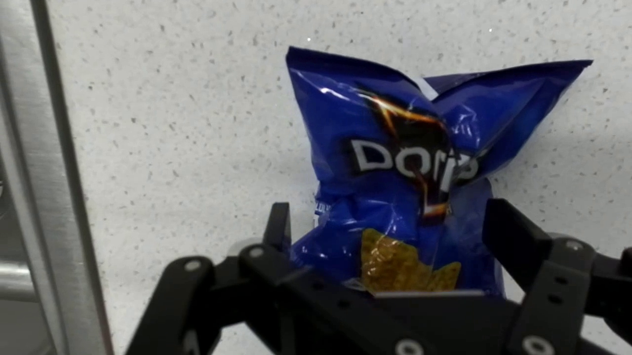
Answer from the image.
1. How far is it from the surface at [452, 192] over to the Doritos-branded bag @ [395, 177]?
2.8 cm
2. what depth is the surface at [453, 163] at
14.0 cm
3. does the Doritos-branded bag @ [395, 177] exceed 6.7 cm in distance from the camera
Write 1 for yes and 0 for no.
1
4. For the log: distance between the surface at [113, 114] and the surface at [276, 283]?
16.3 cm
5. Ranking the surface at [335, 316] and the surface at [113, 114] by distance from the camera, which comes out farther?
The surface at [113, 114]
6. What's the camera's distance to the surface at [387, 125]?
14.3 cm
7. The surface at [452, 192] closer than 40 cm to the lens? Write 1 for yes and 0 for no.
1
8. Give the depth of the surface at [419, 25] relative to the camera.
18.0 cm
